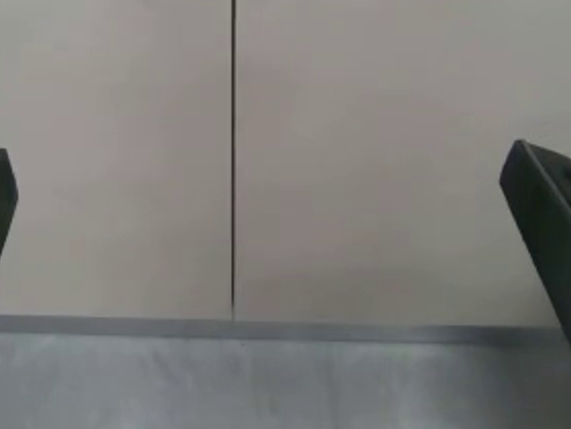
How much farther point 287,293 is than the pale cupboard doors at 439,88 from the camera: 16.6 cm.
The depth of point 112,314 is 68.0 cm.
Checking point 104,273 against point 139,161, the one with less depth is point 139,161.
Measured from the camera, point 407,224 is 61.3 cm away.
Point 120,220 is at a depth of 58.7 cm.
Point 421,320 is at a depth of 71.5 cm.
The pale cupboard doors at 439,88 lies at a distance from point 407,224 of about 14.7 cm.
